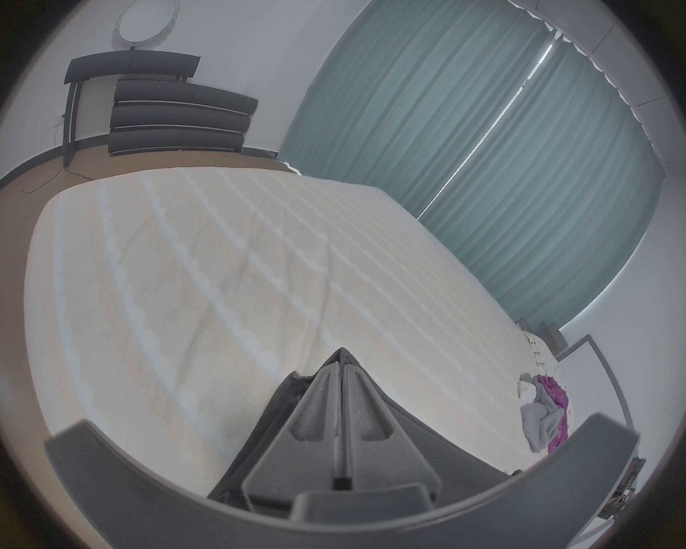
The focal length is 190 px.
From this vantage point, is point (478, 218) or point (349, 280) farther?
point (478, 218)

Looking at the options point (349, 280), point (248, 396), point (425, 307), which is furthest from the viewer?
point (425, 307)

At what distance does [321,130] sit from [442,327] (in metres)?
1.95

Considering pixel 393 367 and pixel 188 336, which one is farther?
pixel 393 367

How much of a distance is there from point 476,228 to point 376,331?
144.8 cm

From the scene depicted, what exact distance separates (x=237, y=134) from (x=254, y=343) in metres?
1.99

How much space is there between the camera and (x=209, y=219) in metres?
0.23

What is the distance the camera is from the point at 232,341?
0.504 ft

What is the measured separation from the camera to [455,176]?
116.6 cm

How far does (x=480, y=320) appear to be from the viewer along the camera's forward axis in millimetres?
565

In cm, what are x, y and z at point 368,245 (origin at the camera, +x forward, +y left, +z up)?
(45.2, -6.6, 7.4)

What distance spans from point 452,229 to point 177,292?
1613 millimetres

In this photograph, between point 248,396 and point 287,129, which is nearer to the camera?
point 248,396

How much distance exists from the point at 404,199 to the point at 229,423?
1629mm

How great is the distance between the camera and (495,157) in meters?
0.96

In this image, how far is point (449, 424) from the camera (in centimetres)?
20.5

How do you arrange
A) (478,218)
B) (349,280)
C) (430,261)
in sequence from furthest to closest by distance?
(478,218)
(430,261)
(349,280)

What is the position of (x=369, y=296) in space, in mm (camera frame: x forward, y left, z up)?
(312, -46, -37)

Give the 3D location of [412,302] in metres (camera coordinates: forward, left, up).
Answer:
(0.378, -0.151, -0.059)

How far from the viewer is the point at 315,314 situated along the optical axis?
228 millimetres

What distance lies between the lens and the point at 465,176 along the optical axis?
1.13 m

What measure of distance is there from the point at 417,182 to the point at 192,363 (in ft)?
5.34

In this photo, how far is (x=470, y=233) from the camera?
1.26 meters
